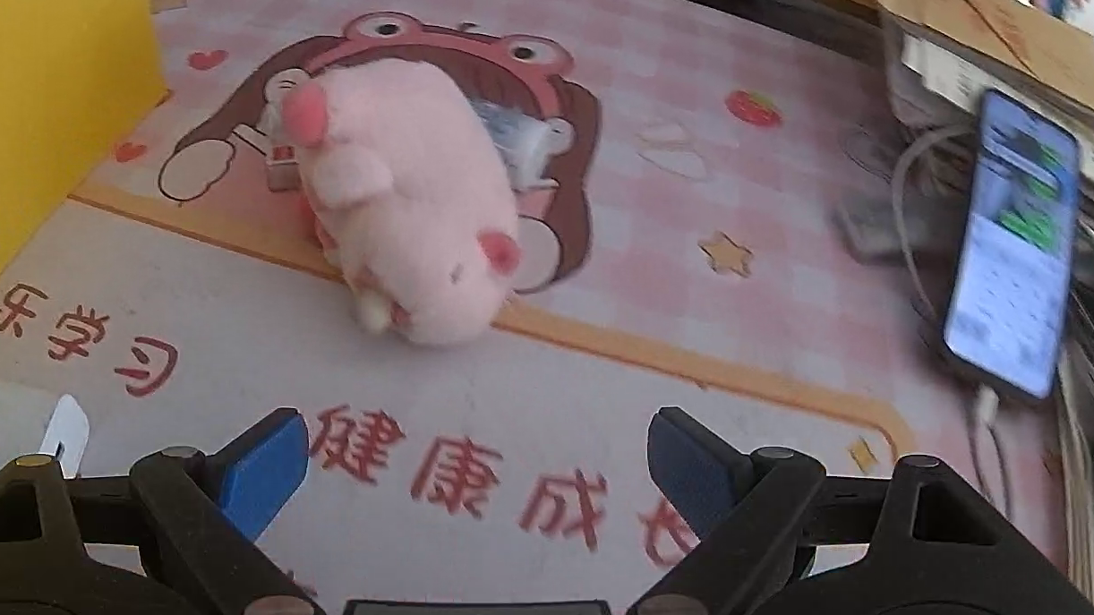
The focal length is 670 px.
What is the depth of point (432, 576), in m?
0.19
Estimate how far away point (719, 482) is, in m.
0.10
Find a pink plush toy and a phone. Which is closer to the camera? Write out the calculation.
Pink plush toy: pixel (406, 210), depth ≈ 21.6 cm
Phone: pixel (1012, 235), depth ≈ 25.0 cm
Comparison: 21.6 < 25.0
Answer: pink plush toy
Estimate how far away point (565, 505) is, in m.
0.21
